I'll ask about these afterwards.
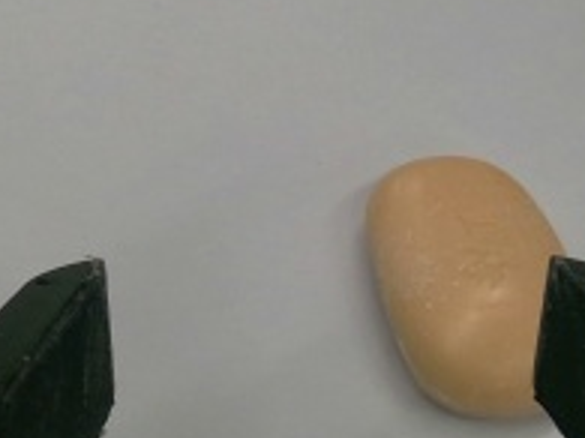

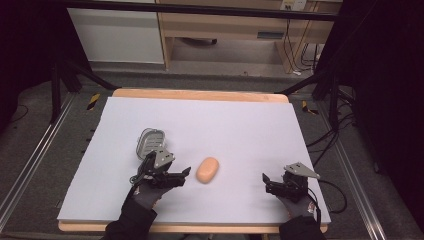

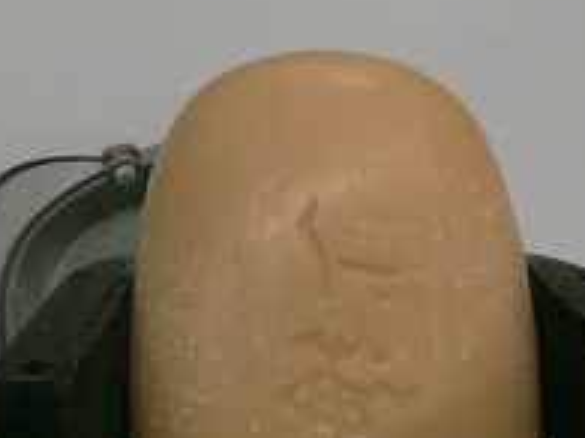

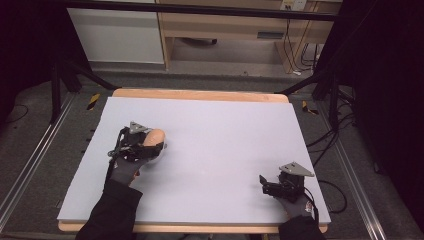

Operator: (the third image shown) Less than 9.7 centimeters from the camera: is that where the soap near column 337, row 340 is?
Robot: yep
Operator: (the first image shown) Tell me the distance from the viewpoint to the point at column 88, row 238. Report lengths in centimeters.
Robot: 22 centimeters
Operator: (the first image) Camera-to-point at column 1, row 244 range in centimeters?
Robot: 22 centimeters
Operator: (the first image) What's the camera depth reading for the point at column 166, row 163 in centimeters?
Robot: 25 centimeters
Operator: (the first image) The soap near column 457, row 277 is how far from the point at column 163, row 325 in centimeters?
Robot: 9 centimeters
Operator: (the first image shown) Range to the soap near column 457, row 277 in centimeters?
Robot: 19 centimeters
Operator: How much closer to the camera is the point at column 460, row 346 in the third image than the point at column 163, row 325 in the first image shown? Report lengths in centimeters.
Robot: 13 centimeters
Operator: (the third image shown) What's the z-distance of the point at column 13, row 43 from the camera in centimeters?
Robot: 25 centimeters
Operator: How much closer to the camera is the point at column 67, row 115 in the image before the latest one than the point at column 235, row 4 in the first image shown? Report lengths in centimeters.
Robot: 8 centimeters
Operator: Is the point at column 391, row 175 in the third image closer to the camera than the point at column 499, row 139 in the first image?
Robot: yep
